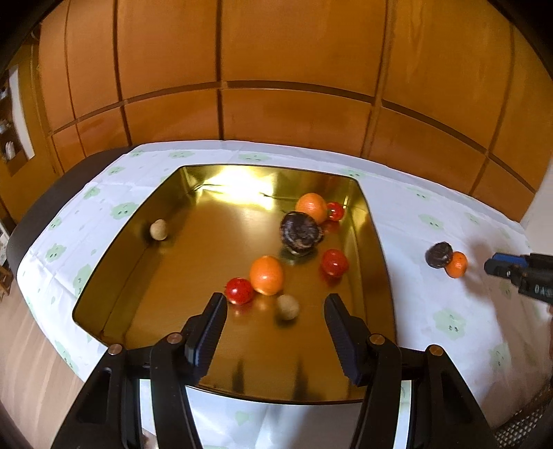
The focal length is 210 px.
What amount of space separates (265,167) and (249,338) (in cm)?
22.8

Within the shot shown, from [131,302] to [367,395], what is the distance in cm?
23.7

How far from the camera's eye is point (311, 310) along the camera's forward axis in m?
0.203

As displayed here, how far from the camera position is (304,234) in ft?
0.761

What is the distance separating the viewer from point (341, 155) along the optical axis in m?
0.465

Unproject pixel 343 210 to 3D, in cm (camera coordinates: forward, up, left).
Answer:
(28.1, 4.2, -9.4)

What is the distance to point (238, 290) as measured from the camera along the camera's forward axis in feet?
0.623

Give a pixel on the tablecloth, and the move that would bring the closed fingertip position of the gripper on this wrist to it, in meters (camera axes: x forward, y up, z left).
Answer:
(432, 214), offset (0.213, 0.088, -0.320)

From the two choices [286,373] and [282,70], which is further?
[282,70]

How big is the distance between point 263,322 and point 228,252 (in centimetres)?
9.6

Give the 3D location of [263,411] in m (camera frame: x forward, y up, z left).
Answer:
(0.132, -0.140, 0.009)

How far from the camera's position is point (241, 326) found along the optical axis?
188 millimetres

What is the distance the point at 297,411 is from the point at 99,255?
0.320 meters

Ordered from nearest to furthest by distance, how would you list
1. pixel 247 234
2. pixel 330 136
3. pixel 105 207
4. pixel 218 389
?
pixel 218 389
pixel 247 234
pixel 105 207
pixel 330 136

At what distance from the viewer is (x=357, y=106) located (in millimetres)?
396

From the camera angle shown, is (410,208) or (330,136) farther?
(330,136)

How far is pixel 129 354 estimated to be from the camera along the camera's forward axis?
6.4 centimetres

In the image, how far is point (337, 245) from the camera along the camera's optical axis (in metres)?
0.265
